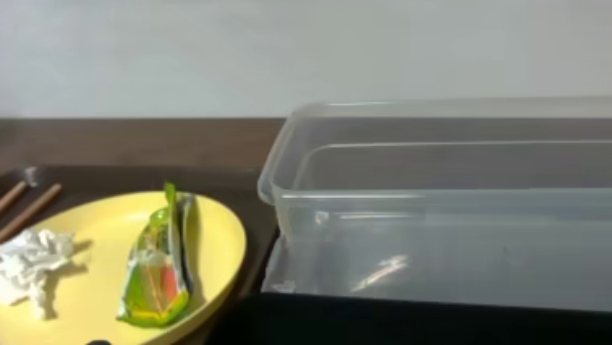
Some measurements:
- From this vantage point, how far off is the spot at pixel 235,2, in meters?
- Depth: 0.588 m.
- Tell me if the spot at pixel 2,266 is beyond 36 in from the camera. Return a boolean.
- False
